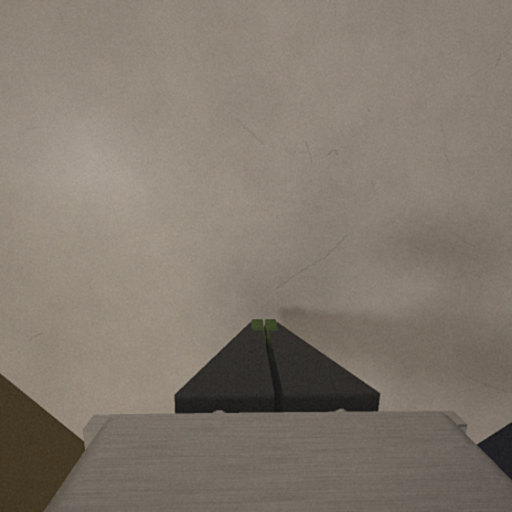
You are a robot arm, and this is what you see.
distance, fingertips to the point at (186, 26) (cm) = 17.4
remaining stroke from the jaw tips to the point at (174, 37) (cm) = 2.4
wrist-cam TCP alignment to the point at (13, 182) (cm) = left: 14.9 and up: 8.6
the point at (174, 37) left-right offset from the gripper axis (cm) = left: 4.8
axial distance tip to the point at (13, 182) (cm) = 2.9
